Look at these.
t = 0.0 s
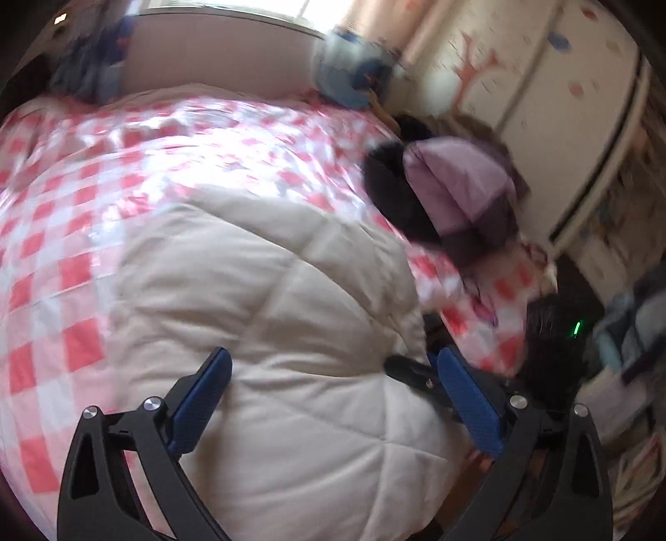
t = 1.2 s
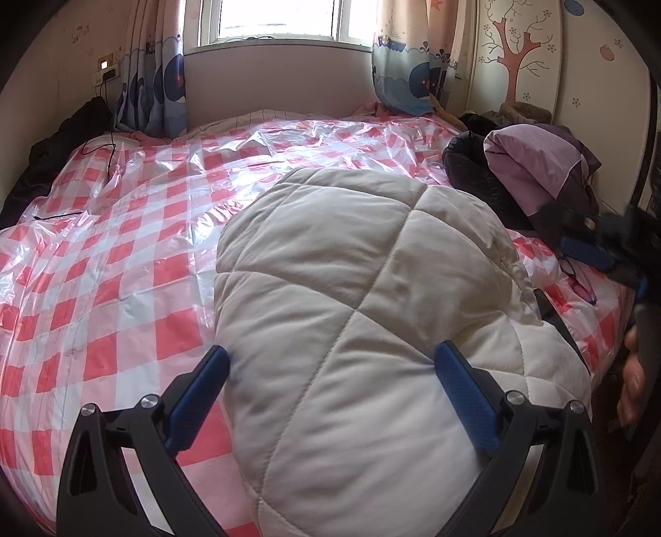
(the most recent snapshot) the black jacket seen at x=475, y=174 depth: 46.6 cm
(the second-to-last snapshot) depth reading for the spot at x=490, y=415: 6.3 cm
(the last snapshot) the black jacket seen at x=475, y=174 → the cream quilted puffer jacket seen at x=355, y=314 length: 52.6 cm
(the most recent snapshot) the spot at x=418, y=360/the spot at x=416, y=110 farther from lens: the spot at x=416, y=110
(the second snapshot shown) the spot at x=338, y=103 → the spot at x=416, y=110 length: 39.6 cm
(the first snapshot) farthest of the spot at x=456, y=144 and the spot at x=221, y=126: the spot at x=221, y=126
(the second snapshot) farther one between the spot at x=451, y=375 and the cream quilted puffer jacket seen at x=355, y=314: the cream quilted puffer jacket seen at x=355, y=314
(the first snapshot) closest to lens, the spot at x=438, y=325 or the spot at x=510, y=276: the spot at x=438, y=325
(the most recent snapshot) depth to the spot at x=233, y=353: 12.1 cm
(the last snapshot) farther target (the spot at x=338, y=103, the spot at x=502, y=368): the spot at x=338, y=103
